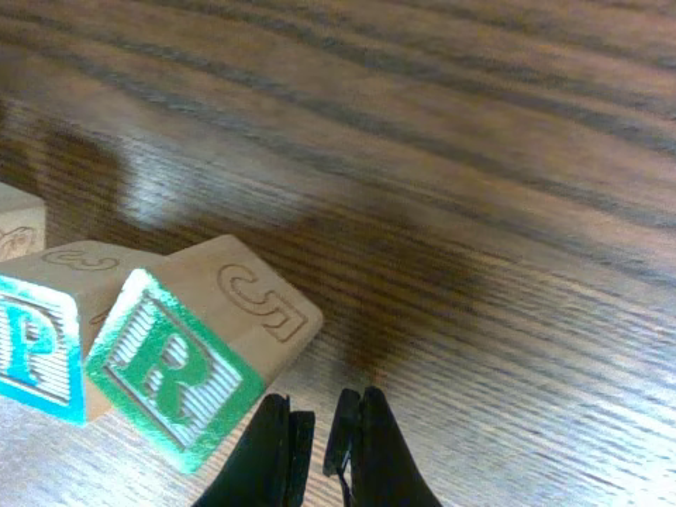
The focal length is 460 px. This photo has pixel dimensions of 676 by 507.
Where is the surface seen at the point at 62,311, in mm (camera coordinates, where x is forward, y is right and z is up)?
(84, -54, -11)

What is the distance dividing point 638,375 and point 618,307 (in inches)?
0.51

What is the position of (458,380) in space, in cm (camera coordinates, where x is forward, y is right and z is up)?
(9.5, 2.4, -2.6)

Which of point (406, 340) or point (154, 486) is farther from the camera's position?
point (154, 486)

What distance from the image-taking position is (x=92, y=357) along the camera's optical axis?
8.3 cm

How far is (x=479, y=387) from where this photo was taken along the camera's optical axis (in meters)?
0.094

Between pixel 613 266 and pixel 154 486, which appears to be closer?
pixel 613 266

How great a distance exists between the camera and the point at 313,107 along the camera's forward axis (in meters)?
0.091

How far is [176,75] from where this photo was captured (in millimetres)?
99

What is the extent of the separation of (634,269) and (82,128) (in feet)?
0.405

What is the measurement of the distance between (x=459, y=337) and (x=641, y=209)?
3.8cm

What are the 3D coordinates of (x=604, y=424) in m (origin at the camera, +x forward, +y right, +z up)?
(0.089, 0.049, -0.032)

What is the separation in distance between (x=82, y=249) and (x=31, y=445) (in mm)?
93

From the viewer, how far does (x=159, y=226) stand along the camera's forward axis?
11.0cm

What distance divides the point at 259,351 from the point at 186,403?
0.016 m

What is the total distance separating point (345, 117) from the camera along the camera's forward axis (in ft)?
0.294

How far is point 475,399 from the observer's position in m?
0.095

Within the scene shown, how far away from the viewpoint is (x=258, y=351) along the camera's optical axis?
0.260 ft

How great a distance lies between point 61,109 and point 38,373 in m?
0.067

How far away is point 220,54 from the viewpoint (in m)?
0.094

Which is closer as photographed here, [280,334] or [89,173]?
[280,334]

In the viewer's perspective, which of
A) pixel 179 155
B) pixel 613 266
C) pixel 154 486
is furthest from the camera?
pixel 154 486

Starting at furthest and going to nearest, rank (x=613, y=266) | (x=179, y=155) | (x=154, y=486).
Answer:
1. (x=154, y=486)
2. (x=179, y=155)
3. (x=613, y=266)
